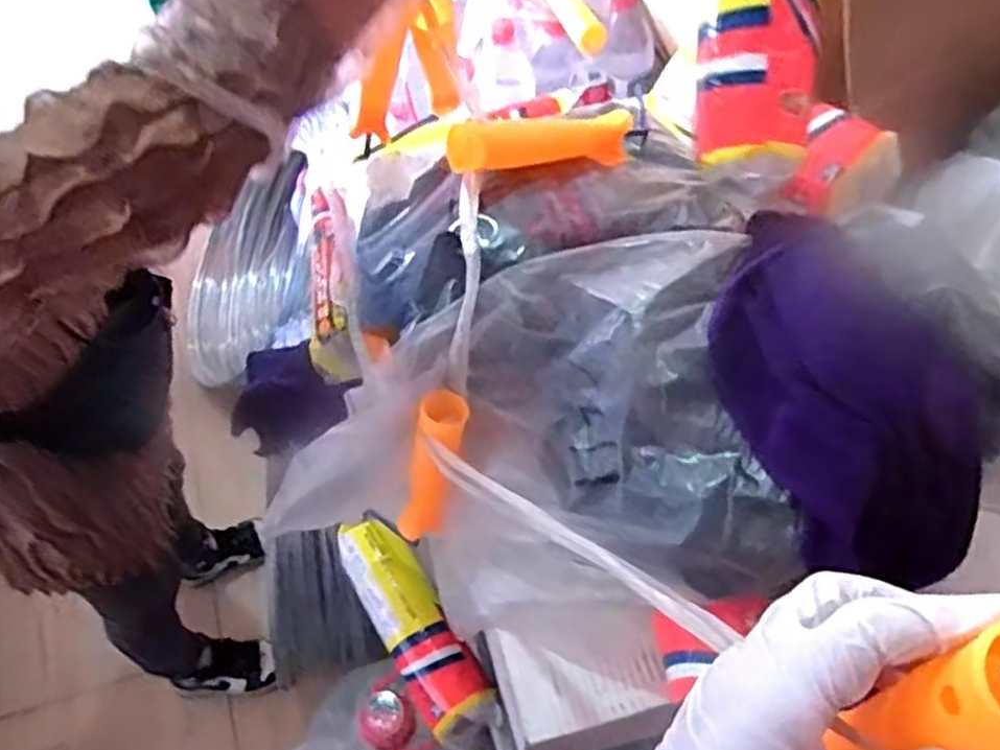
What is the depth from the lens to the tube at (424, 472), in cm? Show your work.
Opposite edges: (450, 389), (409, 541)
Physical span across the view ≈ 11.8 cm
Span in the image = √((450 − 409)² + (541 − 389)²) = 157 px
Focal length ≈ 800 px
Depth = focal length × physical span ÷ span in the image = 800 × 11.8 ÷ 157 = 60.1 cm
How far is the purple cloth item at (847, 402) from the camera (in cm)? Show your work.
Opposite edges: (761, 212), (948, 575)
Physical span across the view ≈ 24.1 cm
Span in the image = √((948 − 761)² + (575 − 212)²) = 408 px
Depth = focal length × physical span ÷ span in the image = 800 × 24.1 ÷ 408 = 47.3 cm
